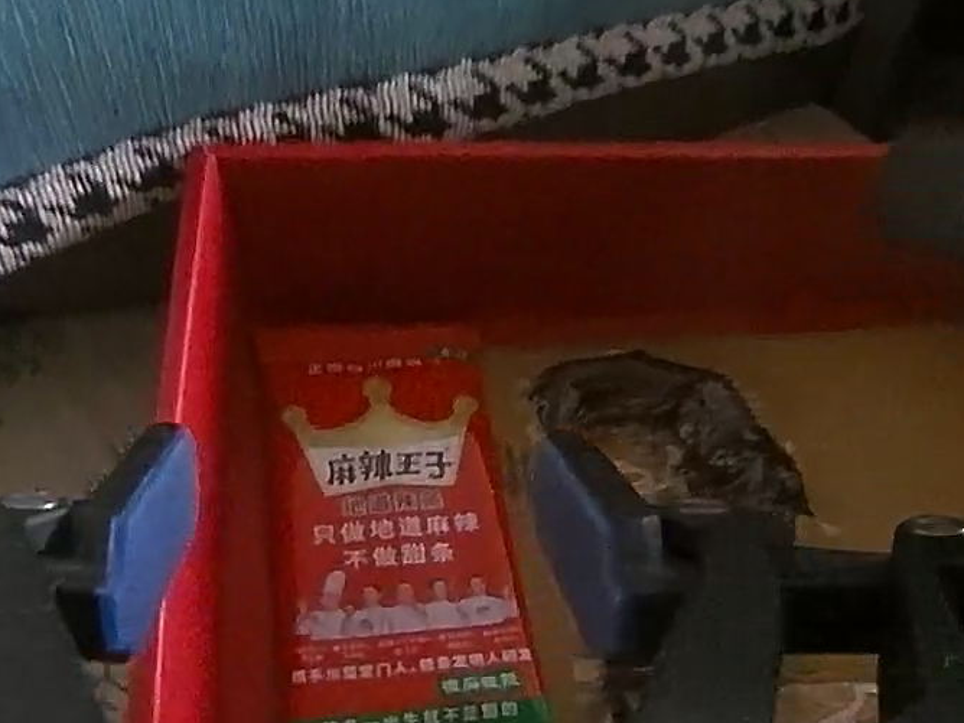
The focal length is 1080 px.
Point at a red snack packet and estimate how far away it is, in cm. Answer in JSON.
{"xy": [406, 533], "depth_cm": 25.1}
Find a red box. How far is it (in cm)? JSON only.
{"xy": [645, 231], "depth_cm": 28.2}
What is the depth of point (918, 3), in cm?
35.3
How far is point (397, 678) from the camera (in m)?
0.22
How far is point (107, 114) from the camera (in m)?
0.25
